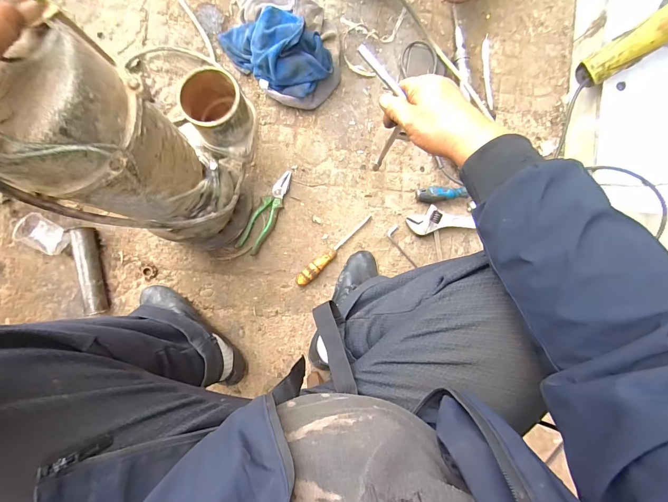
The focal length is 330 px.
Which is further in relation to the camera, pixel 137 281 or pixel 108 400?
pixel 137 281

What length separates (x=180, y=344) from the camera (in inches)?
20.70

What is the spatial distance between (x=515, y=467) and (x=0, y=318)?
90.5 cm

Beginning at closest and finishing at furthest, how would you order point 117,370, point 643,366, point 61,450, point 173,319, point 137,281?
point 643,366 → point 61,450 → point 117,370 → point 173,319 → point 137,281

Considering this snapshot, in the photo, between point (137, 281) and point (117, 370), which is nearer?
point (117, 370)

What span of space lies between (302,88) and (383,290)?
0.450 m

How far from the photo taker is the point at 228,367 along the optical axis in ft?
2.037

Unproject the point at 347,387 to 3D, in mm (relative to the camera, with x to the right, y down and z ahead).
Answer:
(17, 173, 412)

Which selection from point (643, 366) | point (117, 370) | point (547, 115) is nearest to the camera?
point (643, 366)

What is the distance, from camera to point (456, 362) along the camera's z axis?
13.86 inches

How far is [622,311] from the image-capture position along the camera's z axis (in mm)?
227

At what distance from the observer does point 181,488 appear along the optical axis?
22.6cm

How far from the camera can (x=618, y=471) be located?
0.193 m

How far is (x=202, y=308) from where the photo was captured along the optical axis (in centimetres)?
69.8

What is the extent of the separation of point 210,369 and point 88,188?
0.352 metres

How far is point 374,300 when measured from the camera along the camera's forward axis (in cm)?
54.9

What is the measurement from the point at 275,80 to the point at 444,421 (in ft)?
2.160

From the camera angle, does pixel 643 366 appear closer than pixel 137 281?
Yes

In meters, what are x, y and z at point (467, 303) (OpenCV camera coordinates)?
(0.147, 0.058, 0.360)

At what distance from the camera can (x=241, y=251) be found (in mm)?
693

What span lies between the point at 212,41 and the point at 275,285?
54.4 centimetres

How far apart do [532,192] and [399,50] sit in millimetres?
624

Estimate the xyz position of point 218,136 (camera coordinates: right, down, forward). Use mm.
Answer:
(-189, -189, 535)
